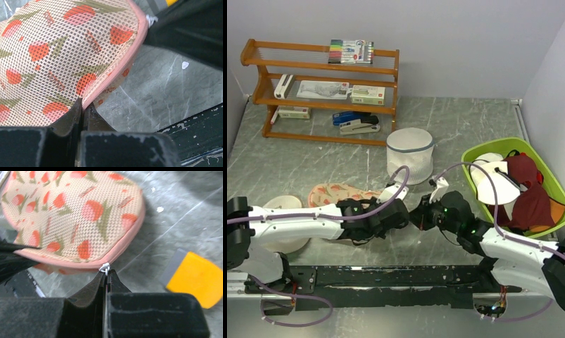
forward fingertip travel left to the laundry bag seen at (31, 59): 3 cm
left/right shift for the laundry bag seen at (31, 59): left by 5 cm
